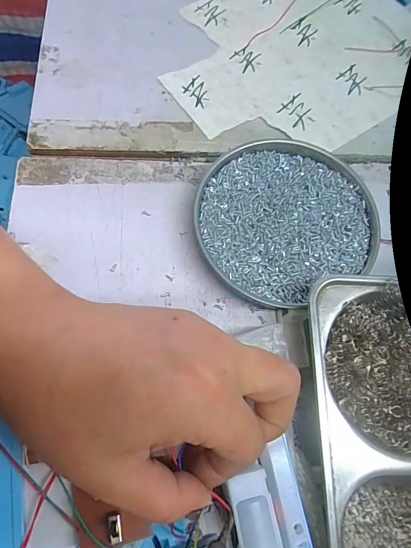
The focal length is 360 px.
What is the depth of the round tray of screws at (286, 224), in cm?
27.8
